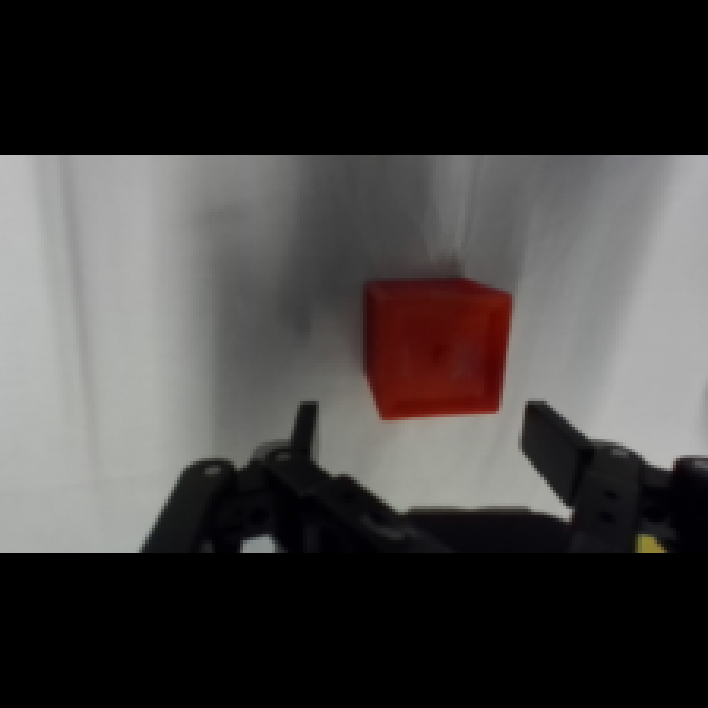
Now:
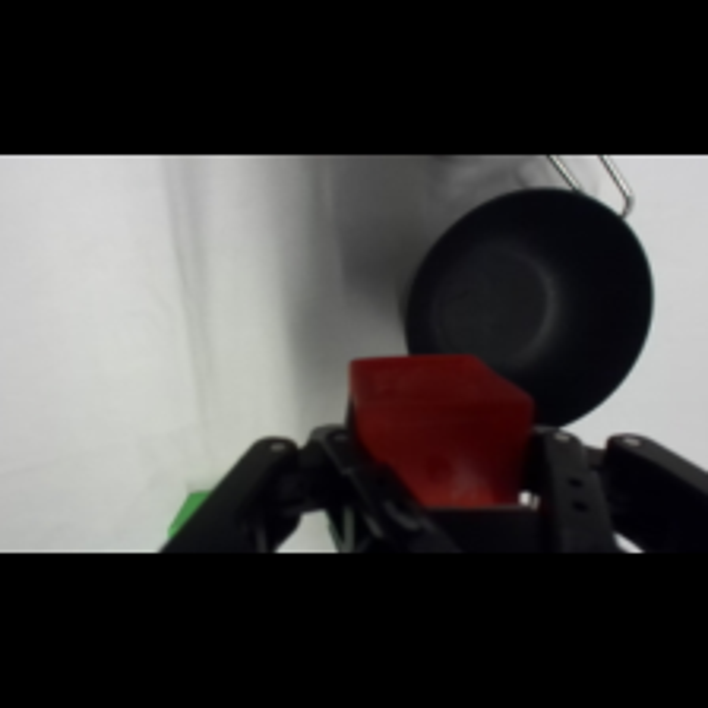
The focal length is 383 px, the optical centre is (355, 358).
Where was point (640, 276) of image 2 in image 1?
out of view
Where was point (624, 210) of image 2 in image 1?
out of view
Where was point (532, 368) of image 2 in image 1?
out of view
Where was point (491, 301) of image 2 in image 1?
out of view
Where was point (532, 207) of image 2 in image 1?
out of view
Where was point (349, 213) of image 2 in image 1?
out of view
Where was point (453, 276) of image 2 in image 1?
out of view
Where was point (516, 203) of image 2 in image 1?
out of view
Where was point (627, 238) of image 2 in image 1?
out of view
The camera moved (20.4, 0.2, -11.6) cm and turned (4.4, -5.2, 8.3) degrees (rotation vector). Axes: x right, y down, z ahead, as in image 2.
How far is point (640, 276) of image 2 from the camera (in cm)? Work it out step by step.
Match in image 1: out of view, so can't triangulate
Depth by eye ≈ 26.2 cm
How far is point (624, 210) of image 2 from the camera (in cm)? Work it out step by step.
Match in image 1: out of view, so can't triangulate
Depth by eye ≈ 31.2 cm
